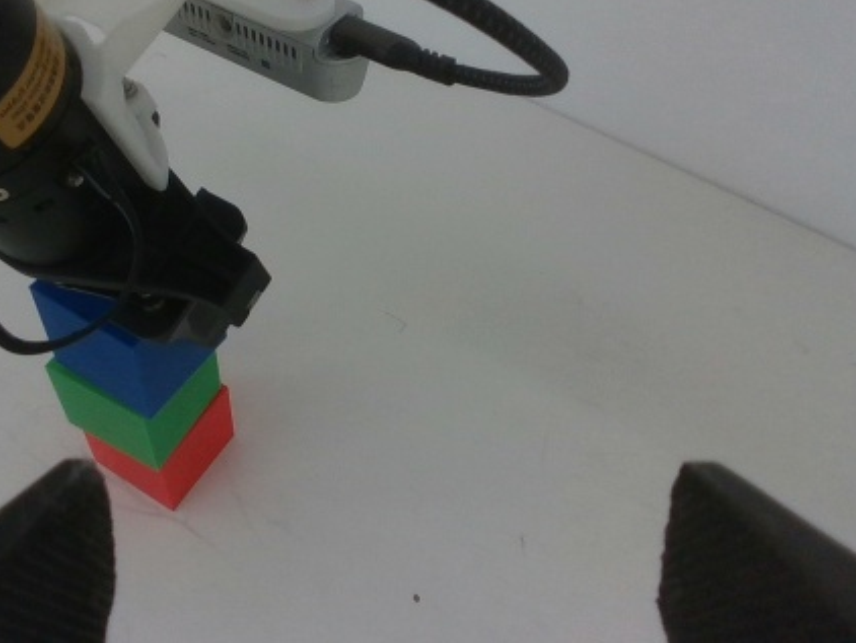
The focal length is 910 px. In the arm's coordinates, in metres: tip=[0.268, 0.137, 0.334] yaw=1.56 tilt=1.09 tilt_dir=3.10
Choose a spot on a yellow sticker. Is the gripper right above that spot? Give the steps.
Yellow sticker: at (29, 80)
Spot straight below the gripper: below the picture
Error right in the picture ≈ -0.076 m
Error up in the picture ≈ 0.119 m
Picture right, in the arm's axes = (cos(yaw), sin(yaw)) = (cos(1.56), sin(1.56)) = (0.011, 1.000)
Picture up, in the arm's axes = (-sin(yaw), cos(yaw)) = (-1.000, 0.011)
Move = error right · picture right + error up · picture up = -0.076 · (0.011, 1.000) + 0.119 · (-1.000, 0.011) = (-0.120, -0.075) m
Goal = tip + move = (0.268, 0.137) + (-0.120, -0.075) = (0.148, 0.062) m
Distance to move = √((-0.120)² + (-0.075)²) = 0.142 m
Lined up (within 0.02 m)? 0.142 ≥ 0.02, so no
